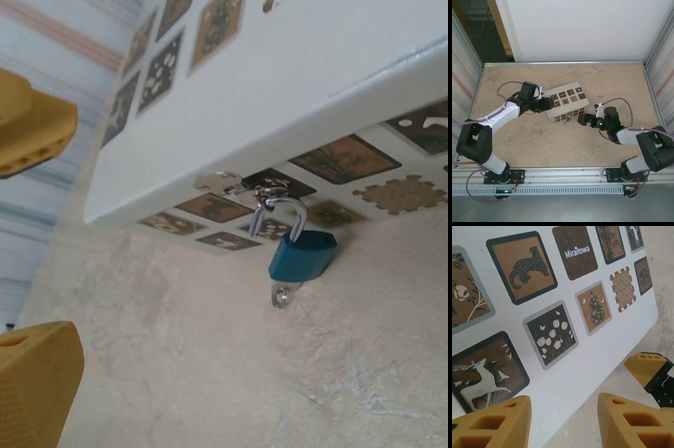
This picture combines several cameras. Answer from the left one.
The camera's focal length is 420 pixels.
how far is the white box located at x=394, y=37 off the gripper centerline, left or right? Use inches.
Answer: From here, 0.9 in right.
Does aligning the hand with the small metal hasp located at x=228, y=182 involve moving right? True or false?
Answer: false
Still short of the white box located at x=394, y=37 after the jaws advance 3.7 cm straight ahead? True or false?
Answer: false
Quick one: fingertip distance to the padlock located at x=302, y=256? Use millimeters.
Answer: Approximately 85 mm.
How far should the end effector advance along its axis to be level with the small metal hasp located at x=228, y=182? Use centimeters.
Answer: It's 6.3 cm.
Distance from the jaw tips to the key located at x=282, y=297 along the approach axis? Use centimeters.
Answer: Approximately 9.5 cm.
